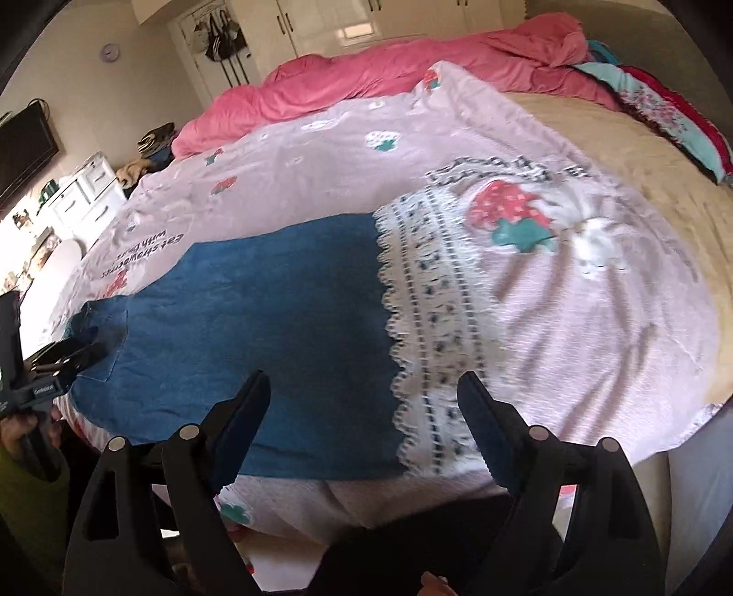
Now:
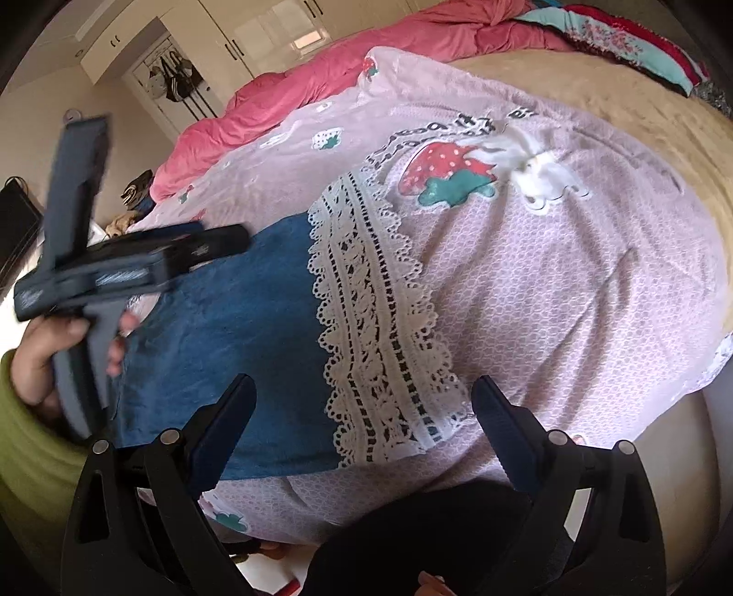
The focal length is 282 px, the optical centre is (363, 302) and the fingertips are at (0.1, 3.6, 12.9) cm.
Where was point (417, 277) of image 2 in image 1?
[494, 313]
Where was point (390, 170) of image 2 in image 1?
[459, 197]
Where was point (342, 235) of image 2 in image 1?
[420, 254]
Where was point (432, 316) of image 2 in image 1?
[511, 353]
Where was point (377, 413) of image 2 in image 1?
[450, 431]
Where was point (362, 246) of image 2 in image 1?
[446, 271]
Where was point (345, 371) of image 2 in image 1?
[418, 387]
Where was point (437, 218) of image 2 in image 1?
[507, 260]
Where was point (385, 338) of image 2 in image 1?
[470, 366]
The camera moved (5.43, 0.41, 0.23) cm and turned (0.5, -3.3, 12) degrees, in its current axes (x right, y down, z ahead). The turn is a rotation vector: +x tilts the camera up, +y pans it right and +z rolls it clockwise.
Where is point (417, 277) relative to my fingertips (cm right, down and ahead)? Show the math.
In image 1: (494, 313)
Lens distortion: too large to triangulate
Depth ~ 13.7 cm
Right of the camera = (x - centre x) * depth / focal length = (417 - 363) * 13.7 / 282 = 2.6 cm
Down from the camera = (y - centre y) * depth / focal length = (277 - 302) * 13.7 / 282 = -1.2 cm
Offset = (right, down, depth) - fingertips = (2.6, -1.2, 13.7) - (0.1, 3.6, 12.9) = (2.5, -4.8, 0.8) cm
Between the fingers? no
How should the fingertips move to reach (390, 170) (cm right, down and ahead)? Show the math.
In image 1: (459, 197)
Lens distortion: too large to triangulate
Depth ~ 22.1 cm
Right of the camera ~ 2.3 cm
Down from the camera ~ -11.2 cm
Offset = (right, down, depth) - fingertips = (2.3, -11.2, 22.1) - (0.1, 3.6, 12.9) = (2.2, -14.8, 9.2) cm
Between the fingers? no
